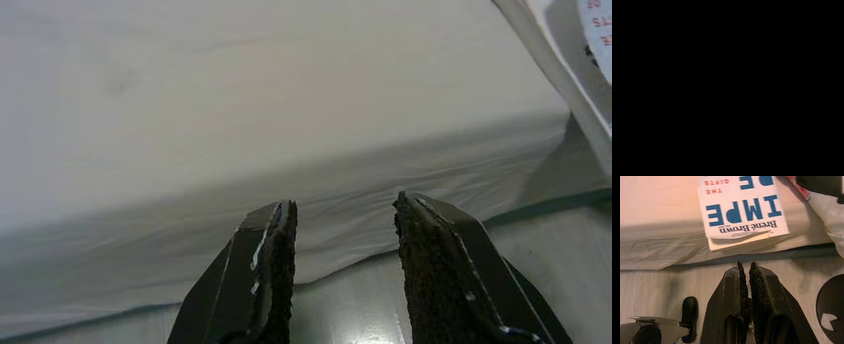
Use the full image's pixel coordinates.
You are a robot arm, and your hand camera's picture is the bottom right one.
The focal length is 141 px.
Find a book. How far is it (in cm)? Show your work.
Location: (740, 205)
Edge pixels: (700, 208), (780, 205)
Apparent span = sqrt((780 - 700)**2 + (208 - 205)**2) = 80 px
Real span ~ 15.2 cm
Distance from the camera = focal length * real span / apparent span = 141 * 15.2 / 80 = 26.8 cm
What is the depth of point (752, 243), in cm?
28.4
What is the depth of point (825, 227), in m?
0.270
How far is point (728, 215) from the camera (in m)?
0.257
